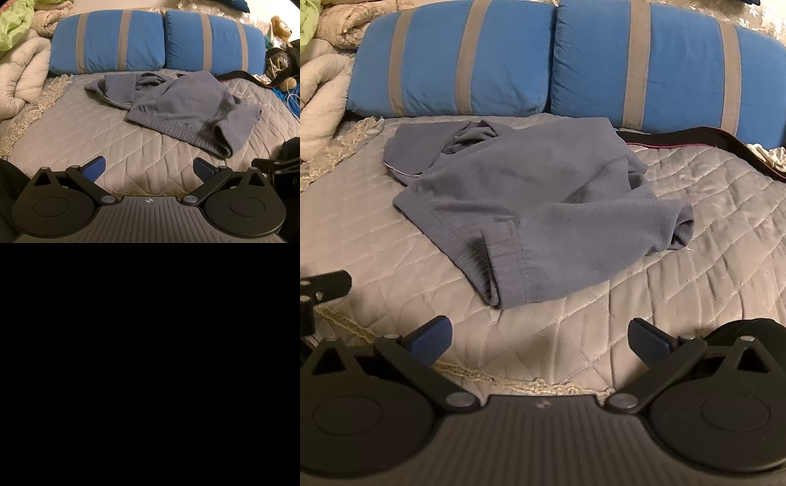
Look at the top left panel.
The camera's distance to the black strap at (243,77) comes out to 53cm.
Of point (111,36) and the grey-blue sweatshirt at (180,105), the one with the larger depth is point (111,36).
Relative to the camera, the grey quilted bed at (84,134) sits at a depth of 29cm.
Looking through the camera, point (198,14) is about 49cm away.
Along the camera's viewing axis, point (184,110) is 31cm out.
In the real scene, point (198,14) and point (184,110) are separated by 58cm, point to point.
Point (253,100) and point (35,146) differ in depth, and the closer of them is point (35,146).
